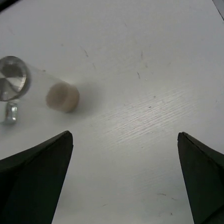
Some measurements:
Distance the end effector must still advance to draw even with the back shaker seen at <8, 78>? 13.4 centimeters or so.
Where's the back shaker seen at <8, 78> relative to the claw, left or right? Left.
